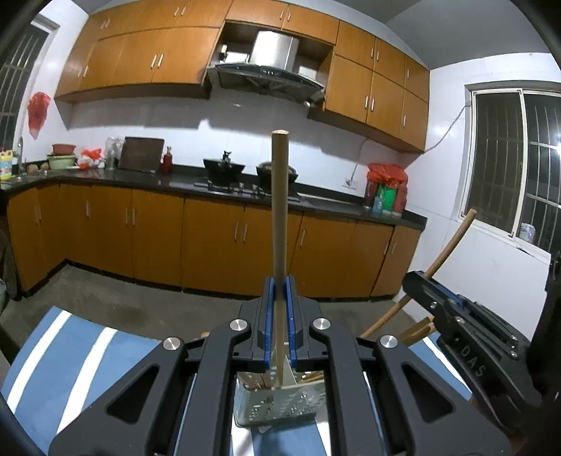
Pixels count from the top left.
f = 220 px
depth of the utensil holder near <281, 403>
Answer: 0.7 feet
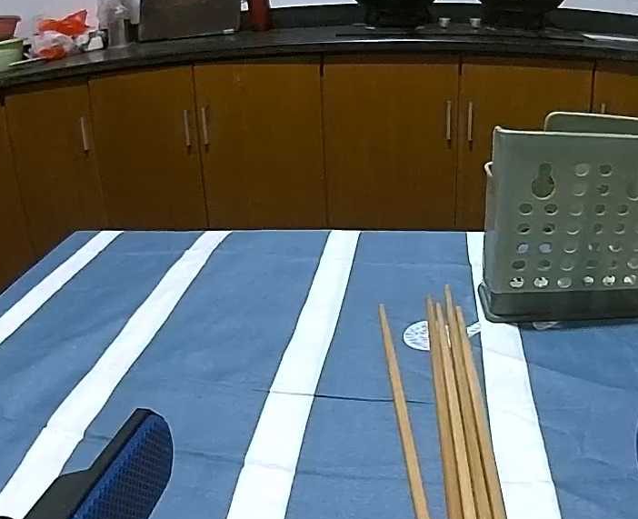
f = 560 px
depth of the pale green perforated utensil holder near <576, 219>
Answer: 1.2 feet
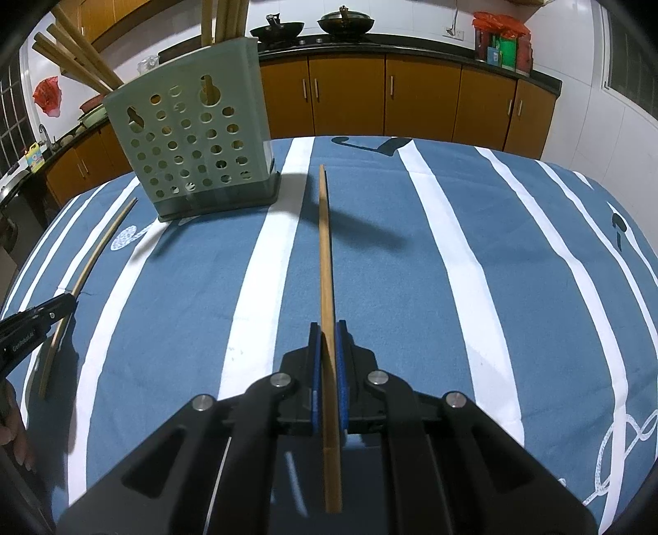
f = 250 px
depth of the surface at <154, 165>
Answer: 0.6 feet
